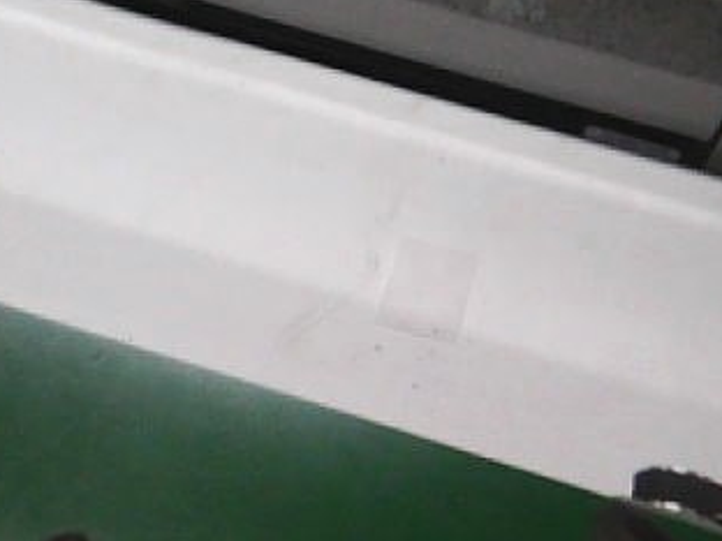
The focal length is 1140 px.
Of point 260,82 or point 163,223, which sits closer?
point 163,223

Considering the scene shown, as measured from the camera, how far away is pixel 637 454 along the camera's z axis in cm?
38.6

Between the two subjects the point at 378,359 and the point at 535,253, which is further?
the point at 535,253

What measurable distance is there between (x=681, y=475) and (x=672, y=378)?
0.073 metres

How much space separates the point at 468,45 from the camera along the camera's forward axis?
17.72 inches

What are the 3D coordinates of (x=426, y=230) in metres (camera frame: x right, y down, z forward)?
(0.025, -0.015, 0.430)

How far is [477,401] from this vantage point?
39.2 cm

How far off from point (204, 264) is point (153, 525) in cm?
13.7

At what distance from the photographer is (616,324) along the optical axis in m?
0.414

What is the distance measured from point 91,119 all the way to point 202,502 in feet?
0.659

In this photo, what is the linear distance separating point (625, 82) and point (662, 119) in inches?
1.02

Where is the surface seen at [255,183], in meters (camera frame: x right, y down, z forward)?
(-0.040, -0.033, 0.435)

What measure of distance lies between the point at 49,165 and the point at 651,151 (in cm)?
23.8

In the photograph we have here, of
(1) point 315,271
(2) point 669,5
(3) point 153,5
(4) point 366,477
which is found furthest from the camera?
(3) point 153,5

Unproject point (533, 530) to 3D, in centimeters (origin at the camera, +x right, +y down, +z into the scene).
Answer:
(4.6, 6.9, 30.2)

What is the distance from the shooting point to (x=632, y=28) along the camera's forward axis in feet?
1.296

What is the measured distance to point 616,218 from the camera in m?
0.441

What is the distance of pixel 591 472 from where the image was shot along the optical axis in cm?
38.1

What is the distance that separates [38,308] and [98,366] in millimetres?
91

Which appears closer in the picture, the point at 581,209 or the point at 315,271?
the point at 315,271

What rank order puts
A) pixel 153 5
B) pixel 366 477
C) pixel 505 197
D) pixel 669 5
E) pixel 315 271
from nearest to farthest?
pixel 366 477, pixel 669 5, pixel 315 271, pixel 505 197, pixel 153 5

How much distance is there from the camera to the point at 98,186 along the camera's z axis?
0.428 m

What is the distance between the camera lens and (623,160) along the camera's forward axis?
1.502ft
